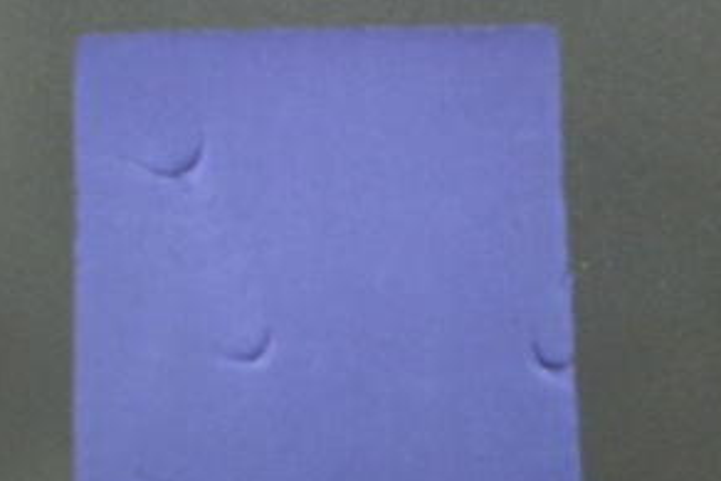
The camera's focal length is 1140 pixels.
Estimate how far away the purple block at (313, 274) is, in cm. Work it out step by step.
Actual size ≈ 6.1 cm
Opposite edges: (75, 278), (568, 270)
Apparent size = √((568 - 75)² + (278 - 270)²) = 493 px
Depth = focal length · actual size / apparent size = 1140 · 6.1 / 493 = 14.1 cm
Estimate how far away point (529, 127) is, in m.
0.142
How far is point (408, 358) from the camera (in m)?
0.139
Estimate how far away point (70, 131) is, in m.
0.204
